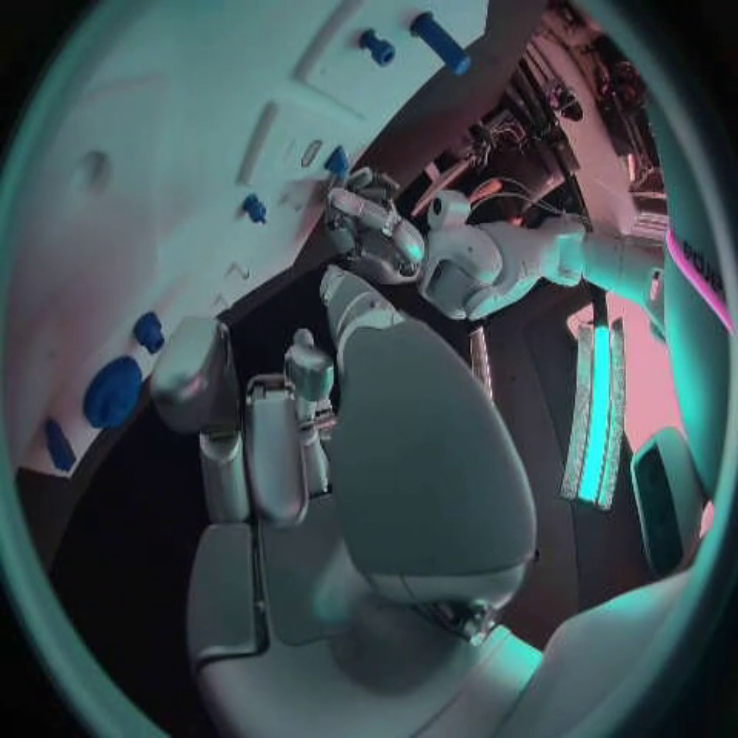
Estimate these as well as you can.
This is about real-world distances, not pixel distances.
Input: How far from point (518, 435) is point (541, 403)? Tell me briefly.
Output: The distance is about 0.33 metres.
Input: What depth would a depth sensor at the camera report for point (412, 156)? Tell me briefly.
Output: I'd say 0.34 metres.
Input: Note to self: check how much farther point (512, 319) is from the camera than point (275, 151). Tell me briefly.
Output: by 2.10 metres
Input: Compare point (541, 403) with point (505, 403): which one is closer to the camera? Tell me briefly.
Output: Should be point (541, 403).
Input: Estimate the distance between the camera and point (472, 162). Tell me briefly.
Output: That's 1.05 metres.
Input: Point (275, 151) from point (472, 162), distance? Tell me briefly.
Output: Around 1.63 metres.
